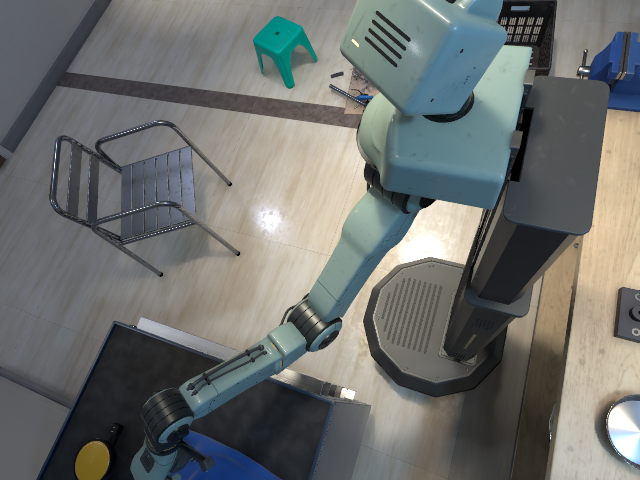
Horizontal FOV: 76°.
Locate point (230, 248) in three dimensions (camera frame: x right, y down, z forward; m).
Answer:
(-0.476, 0.045, 2.183)

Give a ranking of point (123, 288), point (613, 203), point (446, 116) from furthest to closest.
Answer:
point (123, 288) → point (613, 203) → point (446, 116)

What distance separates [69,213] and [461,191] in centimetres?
172.3

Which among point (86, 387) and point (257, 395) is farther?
point (86, 387)

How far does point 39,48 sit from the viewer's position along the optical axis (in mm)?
3029

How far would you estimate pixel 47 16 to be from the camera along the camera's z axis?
3.031 m

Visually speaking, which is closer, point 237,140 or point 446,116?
point 446,116

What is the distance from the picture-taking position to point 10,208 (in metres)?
2.801

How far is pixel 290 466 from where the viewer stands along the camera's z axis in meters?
0.942

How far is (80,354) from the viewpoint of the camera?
7.413ft

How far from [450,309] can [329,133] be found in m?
1.303

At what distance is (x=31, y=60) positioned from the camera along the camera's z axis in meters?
2.996

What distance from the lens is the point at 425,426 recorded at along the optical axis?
1.764 meters

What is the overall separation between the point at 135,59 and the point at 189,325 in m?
2.164

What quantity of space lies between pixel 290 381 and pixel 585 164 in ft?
2.665

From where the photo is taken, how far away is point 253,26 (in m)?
2.962

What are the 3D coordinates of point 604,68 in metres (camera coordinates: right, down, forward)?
(0.767, -0.462, 1.105)

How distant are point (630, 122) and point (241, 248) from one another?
5.834 feet

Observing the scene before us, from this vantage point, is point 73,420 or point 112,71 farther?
point 112,71

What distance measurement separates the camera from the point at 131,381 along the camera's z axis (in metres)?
1.105

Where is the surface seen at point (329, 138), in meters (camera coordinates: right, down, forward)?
(0.057, -0.605, 2.444)

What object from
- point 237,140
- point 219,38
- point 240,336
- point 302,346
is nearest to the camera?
point 302,346

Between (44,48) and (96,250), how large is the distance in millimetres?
1738
